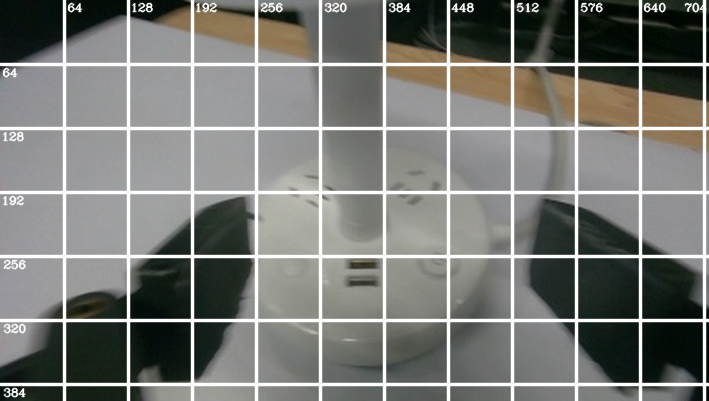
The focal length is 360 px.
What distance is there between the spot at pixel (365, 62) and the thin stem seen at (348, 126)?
0.022 m
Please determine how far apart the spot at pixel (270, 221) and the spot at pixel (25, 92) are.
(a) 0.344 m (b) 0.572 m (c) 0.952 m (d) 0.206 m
(a)
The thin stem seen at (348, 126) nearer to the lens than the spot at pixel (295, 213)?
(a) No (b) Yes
(b)
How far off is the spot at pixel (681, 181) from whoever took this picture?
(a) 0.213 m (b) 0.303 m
(a)
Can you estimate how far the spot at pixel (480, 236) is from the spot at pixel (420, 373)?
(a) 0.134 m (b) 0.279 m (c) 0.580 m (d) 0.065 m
(d)
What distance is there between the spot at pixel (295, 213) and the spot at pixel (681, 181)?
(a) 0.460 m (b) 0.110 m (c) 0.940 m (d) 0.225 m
(d)
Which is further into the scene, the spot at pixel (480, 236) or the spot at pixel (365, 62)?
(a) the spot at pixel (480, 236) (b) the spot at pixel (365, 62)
(a)
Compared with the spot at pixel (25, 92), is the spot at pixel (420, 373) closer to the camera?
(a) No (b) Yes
(b)
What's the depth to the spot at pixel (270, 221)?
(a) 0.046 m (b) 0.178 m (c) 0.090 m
(b)
